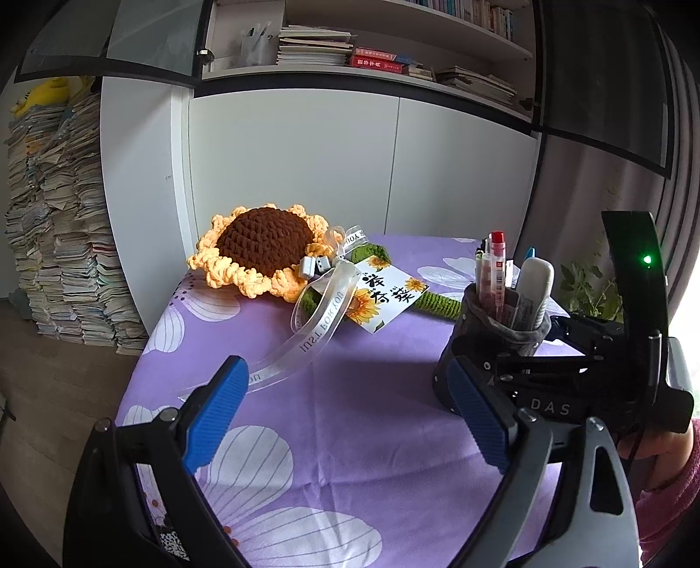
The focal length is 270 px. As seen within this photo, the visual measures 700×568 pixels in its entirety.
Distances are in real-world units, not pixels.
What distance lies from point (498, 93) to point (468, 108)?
0.25 meters

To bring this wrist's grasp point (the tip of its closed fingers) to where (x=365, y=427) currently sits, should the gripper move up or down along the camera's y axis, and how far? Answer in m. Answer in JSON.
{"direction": "down", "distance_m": 0.074}

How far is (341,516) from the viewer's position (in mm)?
123

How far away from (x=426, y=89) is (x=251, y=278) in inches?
25.73

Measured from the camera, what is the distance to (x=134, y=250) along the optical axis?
53.9 cm

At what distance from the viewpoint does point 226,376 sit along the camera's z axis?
0.09m

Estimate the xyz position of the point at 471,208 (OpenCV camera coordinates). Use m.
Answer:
(0.371, -0.238, 0.748)

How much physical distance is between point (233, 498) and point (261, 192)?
630 mm

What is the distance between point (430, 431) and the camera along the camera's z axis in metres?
0.18

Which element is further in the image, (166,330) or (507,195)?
(507,195)

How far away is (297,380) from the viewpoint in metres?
0.22

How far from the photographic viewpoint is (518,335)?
14.4 cm

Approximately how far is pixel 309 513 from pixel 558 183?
1.04 meters

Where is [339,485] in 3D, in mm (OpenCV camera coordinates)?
(-8, 134, 143)

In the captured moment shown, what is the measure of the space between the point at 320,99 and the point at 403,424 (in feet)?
2.10

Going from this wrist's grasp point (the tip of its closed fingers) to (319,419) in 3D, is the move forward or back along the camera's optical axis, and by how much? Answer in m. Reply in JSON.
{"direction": "forward", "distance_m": 0.057}

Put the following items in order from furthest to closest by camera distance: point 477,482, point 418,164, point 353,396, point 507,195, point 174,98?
1. point 507,195
2. point 418,164
3. point 174,98
4. point 353,396
5. point 477,482

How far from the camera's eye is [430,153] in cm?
63.4

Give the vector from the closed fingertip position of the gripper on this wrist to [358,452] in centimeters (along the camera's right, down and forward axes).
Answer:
(0.6, 8.5, 3.6)

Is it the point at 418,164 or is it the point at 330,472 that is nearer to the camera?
the point at 330,472

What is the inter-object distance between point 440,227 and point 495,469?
711mm

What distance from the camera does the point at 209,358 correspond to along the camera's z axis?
0.23 metres

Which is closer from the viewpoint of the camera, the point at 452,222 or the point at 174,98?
the point at 174,98

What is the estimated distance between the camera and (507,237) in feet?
2.74

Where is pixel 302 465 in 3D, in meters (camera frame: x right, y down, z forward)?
(-0.034, 0.124, 0.153)

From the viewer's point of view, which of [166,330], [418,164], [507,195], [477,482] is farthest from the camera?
[507,195]

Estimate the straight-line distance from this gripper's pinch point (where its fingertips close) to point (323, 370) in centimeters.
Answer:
11.2
